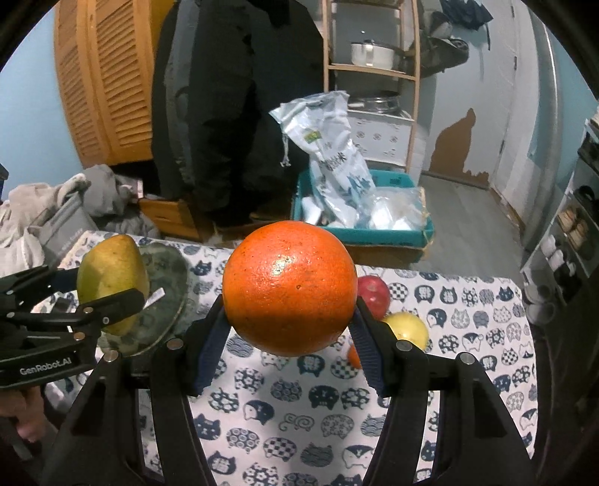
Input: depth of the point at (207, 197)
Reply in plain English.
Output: By my estimate, the point at (207, 197) is 62.9 cm from the camera.
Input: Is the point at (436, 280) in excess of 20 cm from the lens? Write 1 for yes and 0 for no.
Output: 1
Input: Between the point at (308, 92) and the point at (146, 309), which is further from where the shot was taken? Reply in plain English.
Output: Looking at the point at (146, 309) and the point at (308, 92), the one further back is the point at (308, 92).
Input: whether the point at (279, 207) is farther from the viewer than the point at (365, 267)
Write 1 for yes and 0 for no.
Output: 1
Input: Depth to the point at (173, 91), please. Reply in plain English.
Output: The camera sees the point at (173, 91) at a depth of 46.9 cm.
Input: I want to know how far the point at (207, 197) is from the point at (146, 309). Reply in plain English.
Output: Between the point at (207, 197) and the point at (146, 309), the distance is 36.6 cm.
